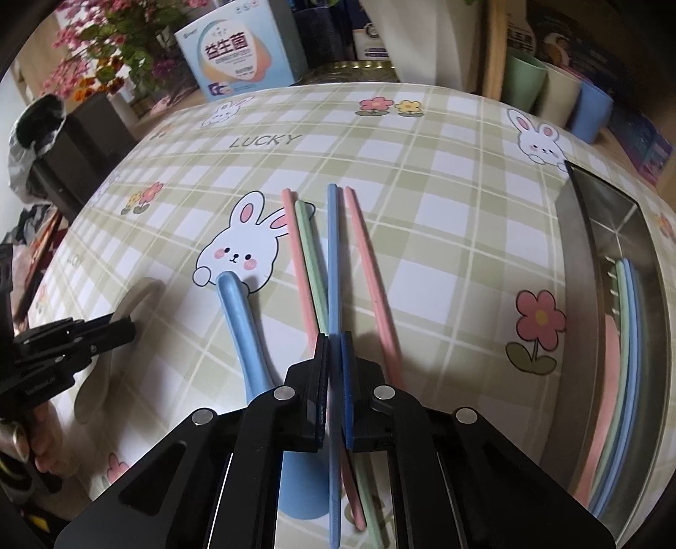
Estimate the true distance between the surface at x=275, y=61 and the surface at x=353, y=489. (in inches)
23.7
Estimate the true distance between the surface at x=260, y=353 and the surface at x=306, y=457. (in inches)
2.5
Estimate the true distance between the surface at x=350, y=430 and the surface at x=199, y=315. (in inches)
5.3
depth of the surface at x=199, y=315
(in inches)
6.3
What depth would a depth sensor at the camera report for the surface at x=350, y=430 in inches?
2.7
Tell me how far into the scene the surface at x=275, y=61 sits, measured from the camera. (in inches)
14.3
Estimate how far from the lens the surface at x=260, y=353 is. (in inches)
5.4
